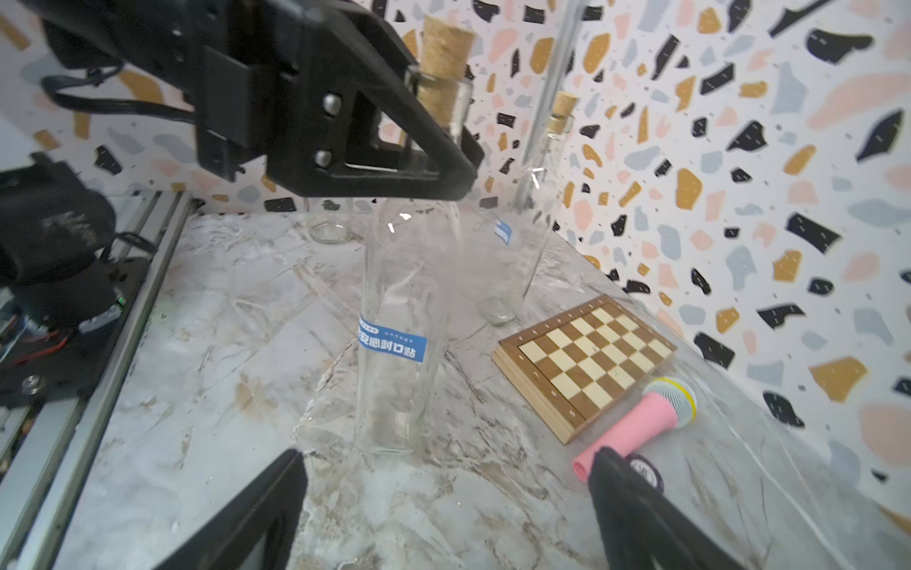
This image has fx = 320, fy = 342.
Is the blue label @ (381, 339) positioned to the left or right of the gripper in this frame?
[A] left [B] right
A
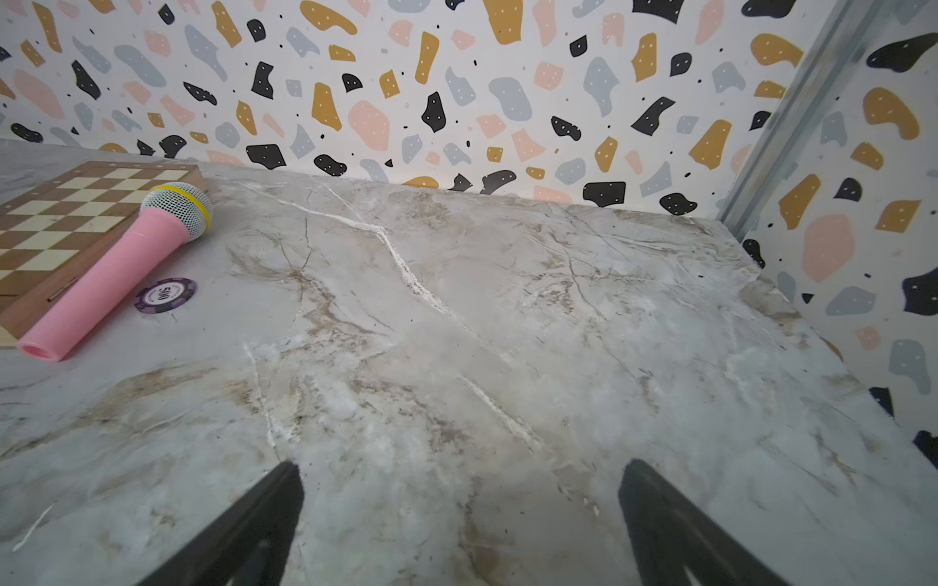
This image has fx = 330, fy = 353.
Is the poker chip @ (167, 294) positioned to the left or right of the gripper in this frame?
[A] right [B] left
B
